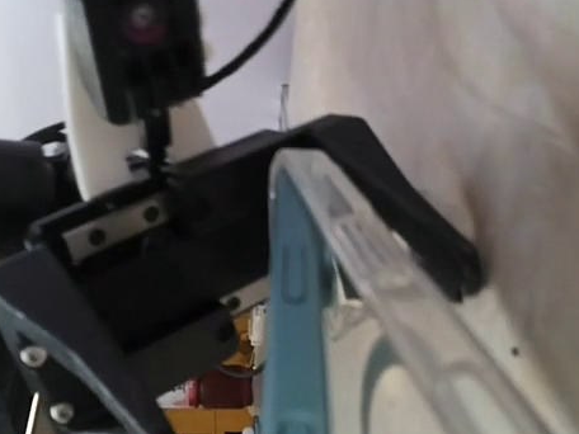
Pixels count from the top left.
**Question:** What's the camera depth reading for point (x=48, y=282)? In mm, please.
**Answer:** 167

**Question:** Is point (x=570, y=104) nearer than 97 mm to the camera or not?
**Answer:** no

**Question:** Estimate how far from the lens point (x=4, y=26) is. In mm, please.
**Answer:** 646

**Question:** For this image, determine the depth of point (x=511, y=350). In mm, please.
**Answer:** 162

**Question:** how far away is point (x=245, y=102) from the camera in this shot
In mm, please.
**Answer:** 757

